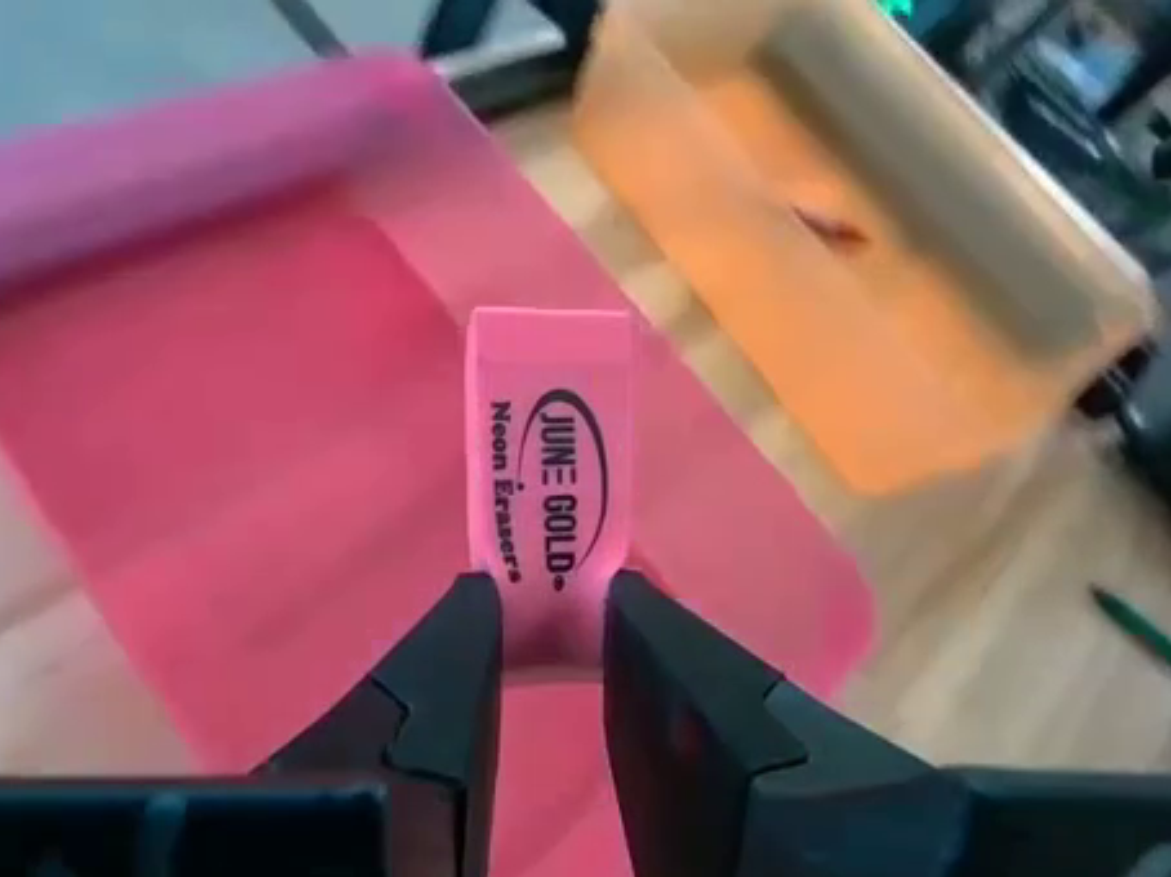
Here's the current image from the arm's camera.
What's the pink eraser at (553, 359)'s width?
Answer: Looks like 2.0 centimetres.
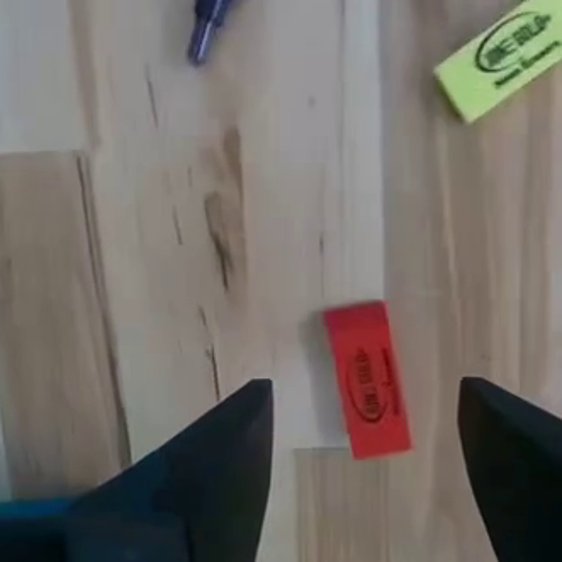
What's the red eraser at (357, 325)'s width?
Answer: Looks like 1.9 centimetres.
